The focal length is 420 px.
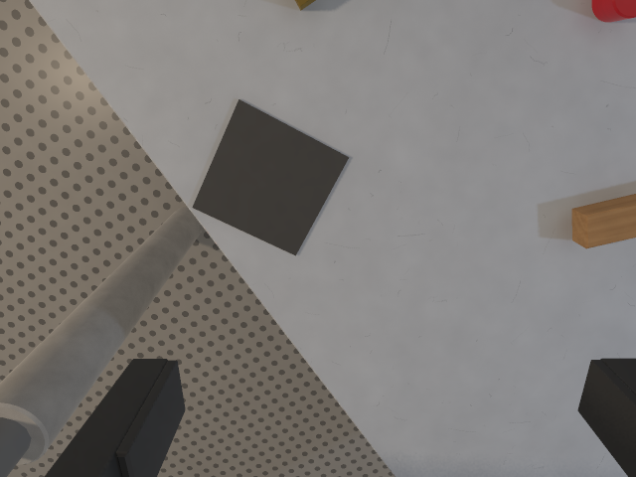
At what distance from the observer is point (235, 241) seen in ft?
1.327

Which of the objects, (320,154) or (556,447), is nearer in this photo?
(320,154)

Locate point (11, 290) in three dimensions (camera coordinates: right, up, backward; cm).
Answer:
(-89.6, -15.3, -121.4)

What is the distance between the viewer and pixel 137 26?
33.6 centimetres

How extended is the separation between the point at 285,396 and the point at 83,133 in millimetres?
980

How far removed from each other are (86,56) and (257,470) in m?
1.508

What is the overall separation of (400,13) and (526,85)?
126mm

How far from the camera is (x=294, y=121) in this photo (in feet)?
1.200

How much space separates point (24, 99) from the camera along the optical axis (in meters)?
1.030

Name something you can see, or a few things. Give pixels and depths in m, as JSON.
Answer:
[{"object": "tile", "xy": [268, 179], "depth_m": 0.381}, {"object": "block", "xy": [604, 222], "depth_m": 0.380}]

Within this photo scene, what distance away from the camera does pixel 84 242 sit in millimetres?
1167

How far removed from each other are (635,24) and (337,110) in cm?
25.6

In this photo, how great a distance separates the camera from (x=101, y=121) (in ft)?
3.453

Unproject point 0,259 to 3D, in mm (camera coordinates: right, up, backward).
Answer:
(-901, -61, -1179)

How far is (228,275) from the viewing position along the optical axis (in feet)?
3.979

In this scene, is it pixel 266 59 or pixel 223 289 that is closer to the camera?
pixel 266 59

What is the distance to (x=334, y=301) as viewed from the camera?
0.430 meters
